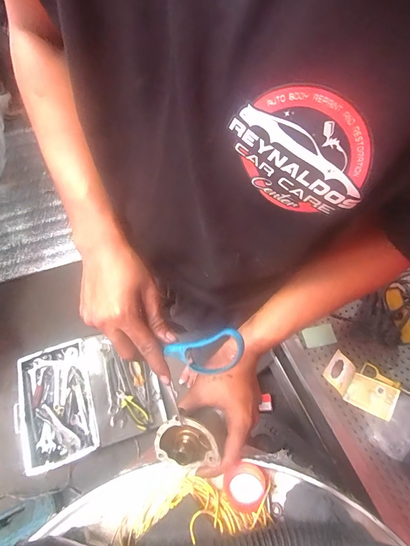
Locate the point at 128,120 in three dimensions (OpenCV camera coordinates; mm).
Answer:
(-60, -120, 237)

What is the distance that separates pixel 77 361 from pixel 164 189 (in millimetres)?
1092

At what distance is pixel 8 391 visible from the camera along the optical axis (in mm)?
1170

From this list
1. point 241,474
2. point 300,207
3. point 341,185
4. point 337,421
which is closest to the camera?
point 341,185

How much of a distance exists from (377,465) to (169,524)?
1.451 feet

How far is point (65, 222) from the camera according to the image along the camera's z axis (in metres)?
1.53

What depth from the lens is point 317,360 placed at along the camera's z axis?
0.64 metres

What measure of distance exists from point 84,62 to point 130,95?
0.04 m

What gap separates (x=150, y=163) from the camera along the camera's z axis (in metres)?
0.26

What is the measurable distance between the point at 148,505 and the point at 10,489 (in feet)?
3.44

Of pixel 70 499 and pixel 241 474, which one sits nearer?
pixel 241 474

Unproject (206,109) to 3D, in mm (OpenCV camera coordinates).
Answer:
(1, -99, 182)

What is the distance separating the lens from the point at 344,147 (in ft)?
0.50

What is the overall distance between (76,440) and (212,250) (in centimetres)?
108.5

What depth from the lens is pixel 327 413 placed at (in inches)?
23.12

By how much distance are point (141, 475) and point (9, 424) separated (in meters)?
1.06

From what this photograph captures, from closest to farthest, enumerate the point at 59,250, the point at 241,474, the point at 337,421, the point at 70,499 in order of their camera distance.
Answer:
the point at 241,474 < the point at 337,421 < the point at 70,499 < the point at 59,250

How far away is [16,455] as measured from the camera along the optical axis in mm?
1079

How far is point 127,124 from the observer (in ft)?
0.79

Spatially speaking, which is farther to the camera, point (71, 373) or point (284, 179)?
point (71, 373)

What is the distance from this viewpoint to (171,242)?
333mm

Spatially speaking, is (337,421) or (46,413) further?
(46,413)

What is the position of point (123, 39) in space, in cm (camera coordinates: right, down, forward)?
(-5.2, -14.8, 19.0)
